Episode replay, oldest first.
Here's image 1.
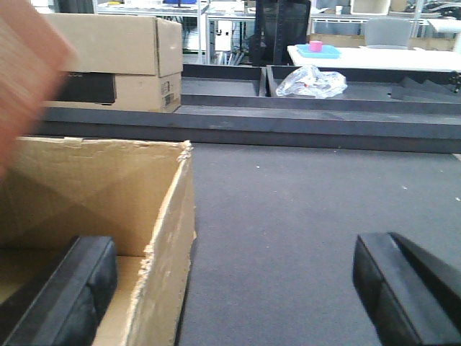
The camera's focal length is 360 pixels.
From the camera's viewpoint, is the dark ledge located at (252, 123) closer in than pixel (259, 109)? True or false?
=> True
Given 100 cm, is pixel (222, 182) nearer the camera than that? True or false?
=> True
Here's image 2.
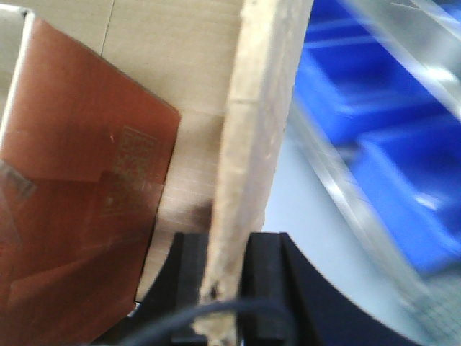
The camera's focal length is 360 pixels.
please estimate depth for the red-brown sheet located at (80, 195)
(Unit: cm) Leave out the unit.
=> 14.6
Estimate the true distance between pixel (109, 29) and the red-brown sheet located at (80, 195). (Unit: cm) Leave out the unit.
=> 21.2
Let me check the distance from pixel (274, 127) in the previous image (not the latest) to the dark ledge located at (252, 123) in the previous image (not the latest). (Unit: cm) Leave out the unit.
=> 5.5
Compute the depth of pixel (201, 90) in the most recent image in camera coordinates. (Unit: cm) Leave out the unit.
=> 28.6
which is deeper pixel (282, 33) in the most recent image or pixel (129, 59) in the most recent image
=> pixel (129, 59) in the most recent image
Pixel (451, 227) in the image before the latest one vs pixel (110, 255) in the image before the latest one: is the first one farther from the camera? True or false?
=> True
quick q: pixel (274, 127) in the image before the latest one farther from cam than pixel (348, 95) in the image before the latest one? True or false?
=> False
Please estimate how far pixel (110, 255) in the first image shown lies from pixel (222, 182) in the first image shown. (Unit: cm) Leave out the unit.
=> 65.8
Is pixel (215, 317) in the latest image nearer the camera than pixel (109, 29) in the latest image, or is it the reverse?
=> pixel (215, 317) in the latest image
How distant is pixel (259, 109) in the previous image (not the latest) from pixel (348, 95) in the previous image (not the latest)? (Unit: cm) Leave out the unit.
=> 61.1
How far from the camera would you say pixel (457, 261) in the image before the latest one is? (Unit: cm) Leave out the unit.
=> 54.3
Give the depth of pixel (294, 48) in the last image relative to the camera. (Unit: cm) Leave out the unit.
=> 15.1
